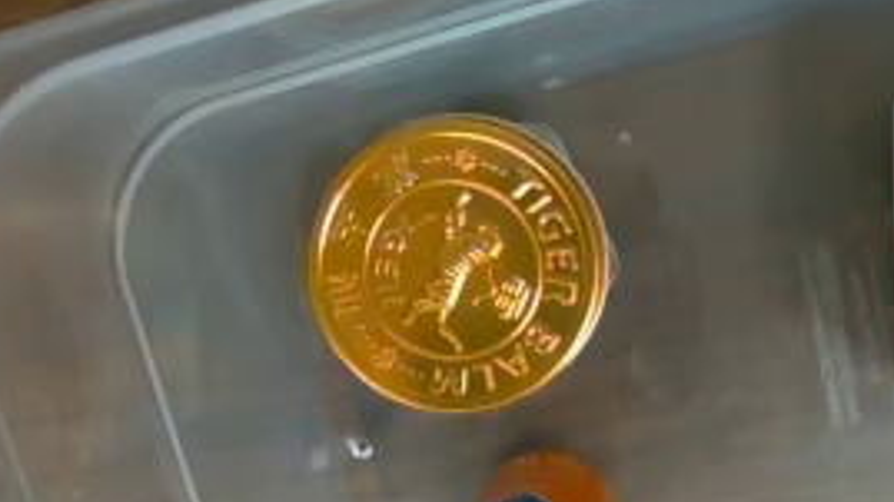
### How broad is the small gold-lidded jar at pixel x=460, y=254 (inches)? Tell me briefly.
The width across the small gold-lidded jar at pixel x=460, y=254 works out to 1.6 inches.

